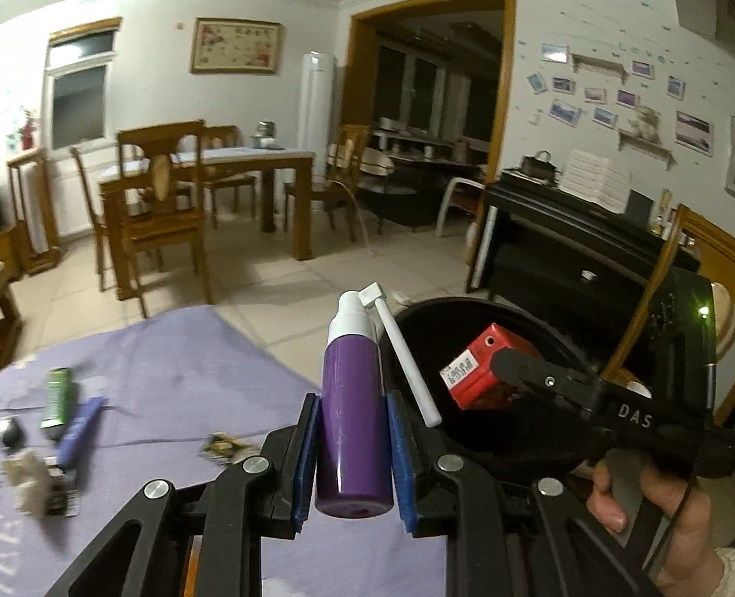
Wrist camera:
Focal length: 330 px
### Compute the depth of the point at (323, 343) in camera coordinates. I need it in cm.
It's 150.8 cm away.

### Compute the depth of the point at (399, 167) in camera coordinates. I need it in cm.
It's 301.0 cm away.

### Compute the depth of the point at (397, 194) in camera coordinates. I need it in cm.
It's 298.0 cm away.

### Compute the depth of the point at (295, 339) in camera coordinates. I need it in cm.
It's 149.8 cm away.

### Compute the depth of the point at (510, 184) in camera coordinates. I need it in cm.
It's 179.2 cm away.

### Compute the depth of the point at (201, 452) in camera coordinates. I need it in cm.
It's 19.9 cm away.

